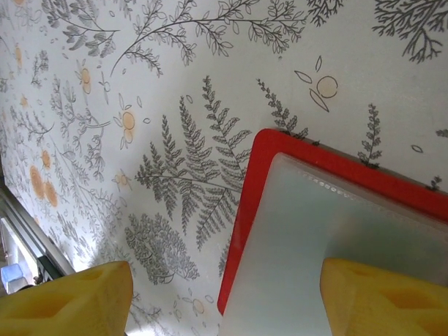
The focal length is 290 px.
Query: Give the 3D distance separating the spot at (403,0) and the spot at (3,164). Measure in millimetres. Just the number.
Result: 507
Query: Give the 3D distance separating the spot at (300,19) and the spot at (105,107). Measure in millimetres. Just the number.
Result: 144
Query: Give the 3D distance separating the spot at (288,212) and the spot at (294,264). Measure in millimetres. Just the number.
Result: 21
Query: Distance of the spot at (105,107) from camera < 480 mm?
Result: yep
